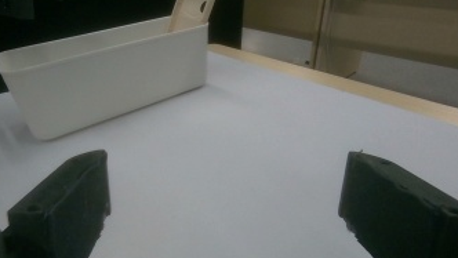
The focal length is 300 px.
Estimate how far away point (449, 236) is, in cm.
6.6
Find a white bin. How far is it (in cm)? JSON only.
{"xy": [82, 79], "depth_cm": 35.7}
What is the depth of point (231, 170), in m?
0.310
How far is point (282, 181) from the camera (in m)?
0.291
